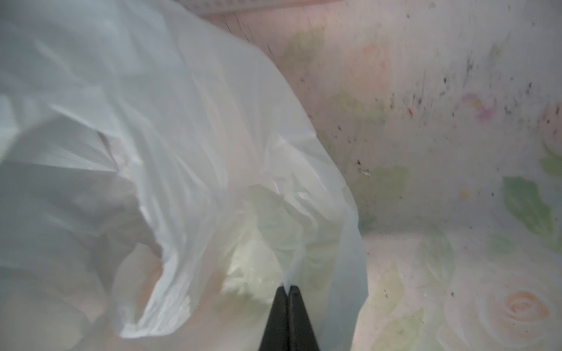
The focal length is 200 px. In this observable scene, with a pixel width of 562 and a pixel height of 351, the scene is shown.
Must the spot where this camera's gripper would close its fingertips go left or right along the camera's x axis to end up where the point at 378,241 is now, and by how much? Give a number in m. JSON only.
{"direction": "right", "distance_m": 0.083}

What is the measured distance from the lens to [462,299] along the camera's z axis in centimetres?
16.8

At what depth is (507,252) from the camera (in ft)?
0.540

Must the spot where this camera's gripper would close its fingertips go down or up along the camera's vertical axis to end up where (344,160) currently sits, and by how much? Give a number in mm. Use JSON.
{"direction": "up", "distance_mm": 70}

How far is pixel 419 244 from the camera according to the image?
0.172 meters

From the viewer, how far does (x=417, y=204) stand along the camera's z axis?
6.81 inches

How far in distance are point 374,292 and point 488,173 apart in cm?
13.6

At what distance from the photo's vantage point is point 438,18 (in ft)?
0.569

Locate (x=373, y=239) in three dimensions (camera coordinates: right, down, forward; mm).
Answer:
(78, 46, 177)

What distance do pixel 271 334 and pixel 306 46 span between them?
20.8cm

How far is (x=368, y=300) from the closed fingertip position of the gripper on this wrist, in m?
0.121

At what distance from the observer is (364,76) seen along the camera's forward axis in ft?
0.590

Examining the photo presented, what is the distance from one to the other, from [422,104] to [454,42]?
57mm

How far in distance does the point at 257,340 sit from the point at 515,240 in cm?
22.4

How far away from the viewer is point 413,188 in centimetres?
17.4

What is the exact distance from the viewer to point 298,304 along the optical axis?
3.15 inches

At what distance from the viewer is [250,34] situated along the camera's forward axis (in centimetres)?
19.1

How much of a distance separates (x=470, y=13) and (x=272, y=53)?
0.173 metres

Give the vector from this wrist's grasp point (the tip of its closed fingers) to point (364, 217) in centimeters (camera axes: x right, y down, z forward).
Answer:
(7.2, -2.2, 8.3)

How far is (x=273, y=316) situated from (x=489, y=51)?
0.253 m

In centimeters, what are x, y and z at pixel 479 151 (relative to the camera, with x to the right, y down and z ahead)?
(16.4, -2.6, 16.8)

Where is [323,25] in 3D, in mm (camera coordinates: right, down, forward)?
(35, -138, 184)
